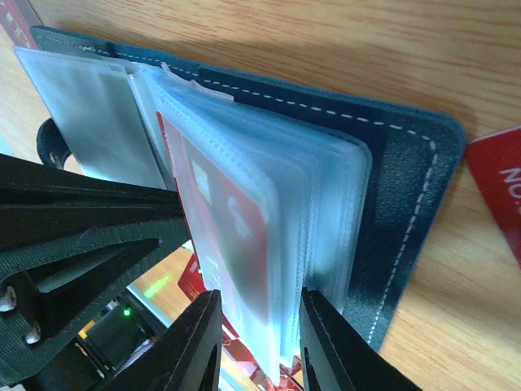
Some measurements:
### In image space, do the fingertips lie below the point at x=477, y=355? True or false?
False.

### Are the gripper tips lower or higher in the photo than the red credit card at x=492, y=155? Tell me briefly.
The gripper tips are lower in the photo.

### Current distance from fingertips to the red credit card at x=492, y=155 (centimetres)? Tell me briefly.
From the end effector fingertips to the red credit card at x=492, y=155 it is 7.0 cm.

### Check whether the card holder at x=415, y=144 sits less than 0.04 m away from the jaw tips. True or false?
false

